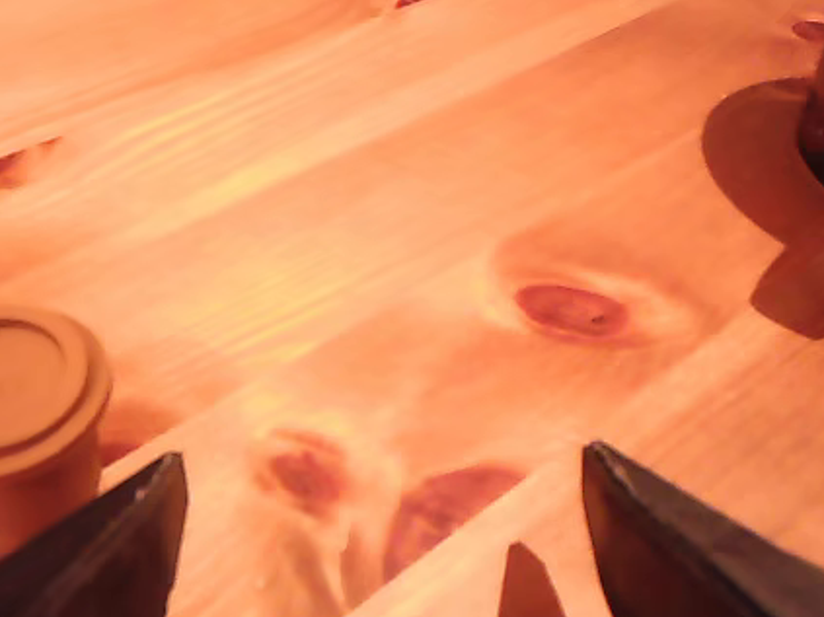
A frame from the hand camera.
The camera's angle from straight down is 43°.
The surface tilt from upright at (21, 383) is 86°.
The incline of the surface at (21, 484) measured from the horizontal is 76°.
